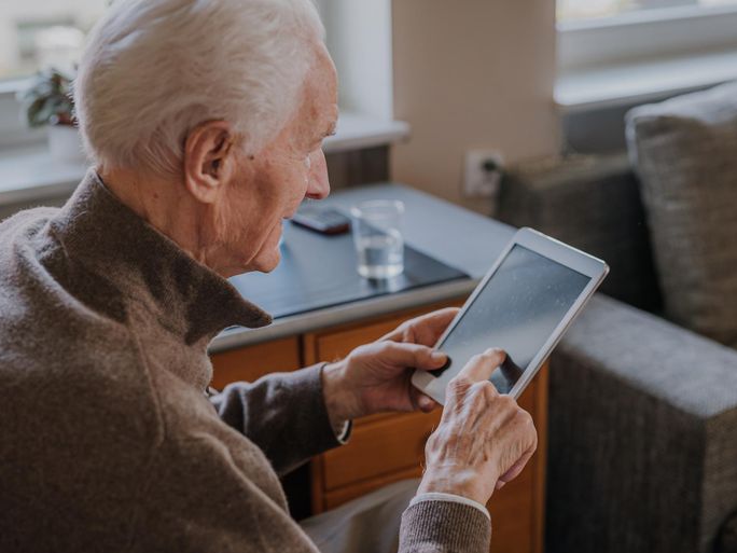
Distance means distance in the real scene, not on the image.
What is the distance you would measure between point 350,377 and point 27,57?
1051 mm

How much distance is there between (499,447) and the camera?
1057 mm

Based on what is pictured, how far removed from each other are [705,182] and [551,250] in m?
0.82

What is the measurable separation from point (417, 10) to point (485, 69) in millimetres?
204

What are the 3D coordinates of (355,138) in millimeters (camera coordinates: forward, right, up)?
(1925, -25, 251)

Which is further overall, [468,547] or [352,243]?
[352,243]

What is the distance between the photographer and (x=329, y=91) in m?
1.02

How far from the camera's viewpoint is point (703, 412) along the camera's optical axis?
1525mm

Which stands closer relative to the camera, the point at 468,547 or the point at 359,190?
the point at 468,547

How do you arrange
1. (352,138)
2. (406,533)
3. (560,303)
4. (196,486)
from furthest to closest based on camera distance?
(352,138) > (560,303) > (406,533) > (196,486)

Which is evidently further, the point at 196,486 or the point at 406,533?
the point at 406,533

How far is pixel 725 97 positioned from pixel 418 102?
0.60 m

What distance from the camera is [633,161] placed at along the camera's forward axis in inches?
79.8

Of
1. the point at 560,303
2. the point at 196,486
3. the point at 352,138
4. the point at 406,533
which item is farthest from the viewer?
the point at 352,138

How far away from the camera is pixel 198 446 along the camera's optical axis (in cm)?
84

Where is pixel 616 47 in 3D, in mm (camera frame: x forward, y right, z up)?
(2576, 607, 559)

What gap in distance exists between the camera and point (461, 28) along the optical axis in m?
2.02

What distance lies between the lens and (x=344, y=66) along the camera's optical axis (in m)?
2.12

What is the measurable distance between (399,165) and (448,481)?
1.13 metres

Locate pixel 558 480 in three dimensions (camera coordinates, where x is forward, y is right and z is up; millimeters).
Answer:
(1863, 336, -360)

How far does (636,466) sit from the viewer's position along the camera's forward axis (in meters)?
1.68

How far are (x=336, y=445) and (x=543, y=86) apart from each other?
1.12 m

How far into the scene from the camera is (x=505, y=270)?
128cm
